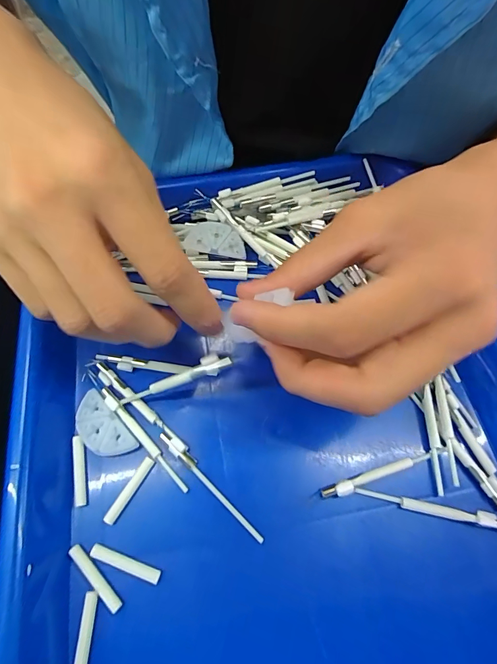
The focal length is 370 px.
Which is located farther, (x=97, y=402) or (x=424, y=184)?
(x=97, y=402)

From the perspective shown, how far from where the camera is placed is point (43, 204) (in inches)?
5.28

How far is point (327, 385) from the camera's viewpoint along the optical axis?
0.463ft

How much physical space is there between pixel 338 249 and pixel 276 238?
8.1cm

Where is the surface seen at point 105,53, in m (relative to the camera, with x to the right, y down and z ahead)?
(-0.075, -0.144, 0.191)

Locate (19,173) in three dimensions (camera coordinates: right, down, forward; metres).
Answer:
(-0.084, -0.058, 0.135)

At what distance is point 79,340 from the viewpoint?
21.4 cm

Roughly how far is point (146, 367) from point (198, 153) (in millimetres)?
136

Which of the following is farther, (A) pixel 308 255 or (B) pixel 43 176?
(A) pixel 308 255

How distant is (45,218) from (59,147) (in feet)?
0.085

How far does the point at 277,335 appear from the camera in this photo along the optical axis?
14.3 centimetres

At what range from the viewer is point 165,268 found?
0.489 ft

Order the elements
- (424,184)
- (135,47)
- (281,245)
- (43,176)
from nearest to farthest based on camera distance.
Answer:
(43,176)
(424,184)
(135,47)
(281,245)

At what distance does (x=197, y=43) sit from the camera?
18.0cm

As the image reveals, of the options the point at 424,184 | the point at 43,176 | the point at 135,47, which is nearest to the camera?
the point at 43,176

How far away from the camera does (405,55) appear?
0.536 feet

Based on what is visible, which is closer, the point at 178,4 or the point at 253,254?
the point at 178,4

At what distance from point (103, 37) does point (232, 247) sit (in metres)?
0.122

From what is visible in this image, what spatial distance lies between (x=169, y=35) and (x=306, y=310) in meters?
0.146

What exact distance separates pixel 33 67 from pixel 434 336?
0.631 ft

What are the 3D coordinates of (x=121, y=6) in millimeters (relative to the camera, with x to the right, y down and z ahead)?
(-60, -152, 172)

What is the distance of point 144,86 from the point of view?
19.5 centimetres

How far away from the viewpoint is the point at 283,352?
0.152 metres
